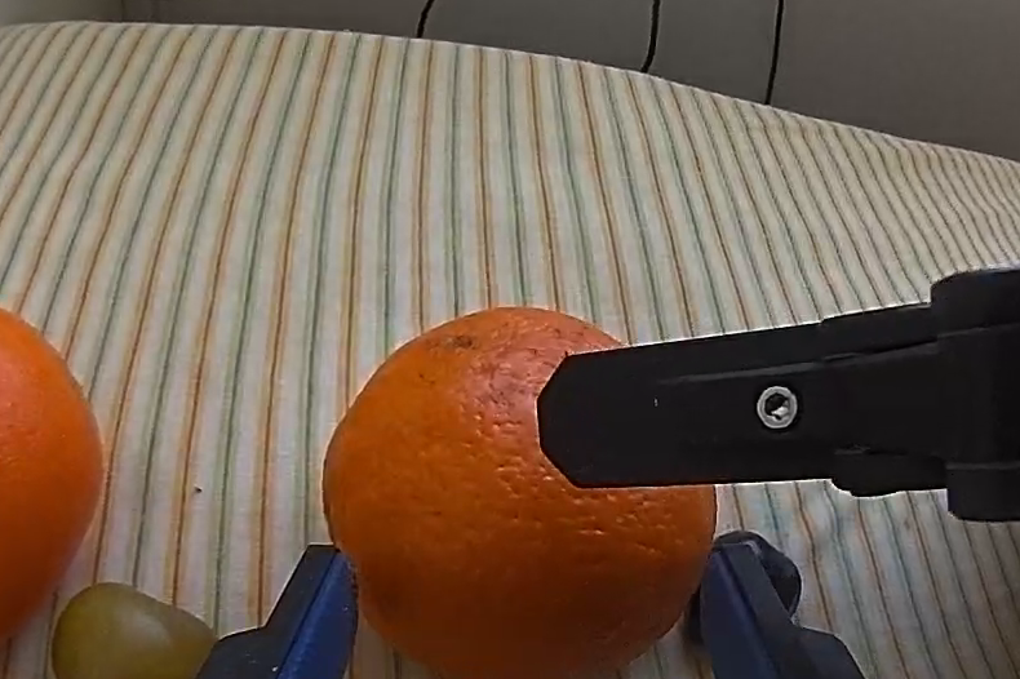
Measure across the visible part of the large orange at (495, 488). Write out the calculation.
Actual span ≈ 6.8 cm
Endpoints: (404, 345), (612, 670)
Span in the image = √((612 − 404)² + (670 − 345)²) = 386 px
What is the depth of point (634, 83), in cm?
29.0
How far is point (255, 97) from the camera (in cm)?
24.5
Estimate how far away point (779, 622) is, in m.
0.095
